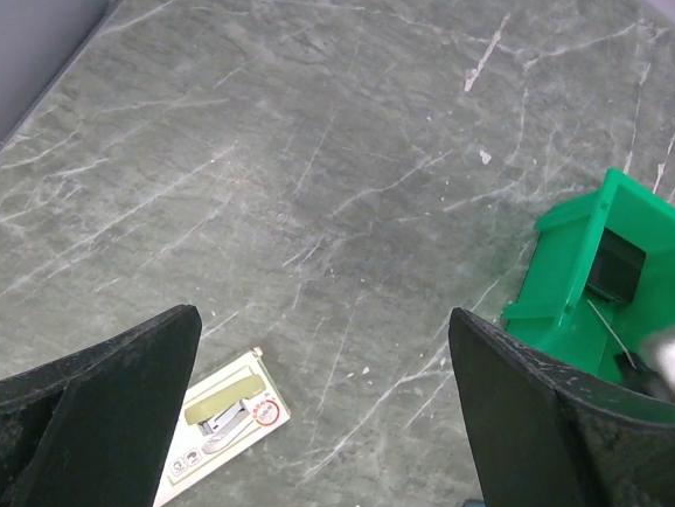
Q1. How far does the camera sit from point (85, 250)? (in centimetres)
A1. 33 centimetres

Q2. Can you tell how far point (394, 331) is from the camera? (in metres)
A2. 0.37 metres

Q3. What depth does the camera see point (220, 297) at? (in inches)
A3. 14 inches

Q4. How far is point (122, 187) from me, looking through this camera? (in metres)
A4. 0.34 metres

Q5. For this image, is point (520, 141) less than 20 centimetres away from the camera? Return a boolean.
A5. false

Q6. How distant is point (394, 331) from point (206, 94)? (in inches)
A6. 10 inches

